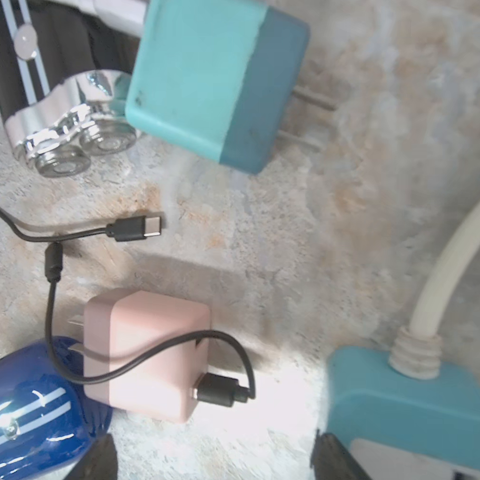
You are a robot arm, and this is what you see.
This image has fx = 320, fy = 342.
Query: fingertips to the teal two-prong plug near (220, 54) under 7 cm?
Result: no
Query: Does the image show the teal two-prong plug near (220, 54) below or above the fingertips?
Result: above
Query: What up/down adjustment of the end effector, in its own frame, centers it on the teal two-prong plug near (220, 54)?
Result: up: 9.7 cm
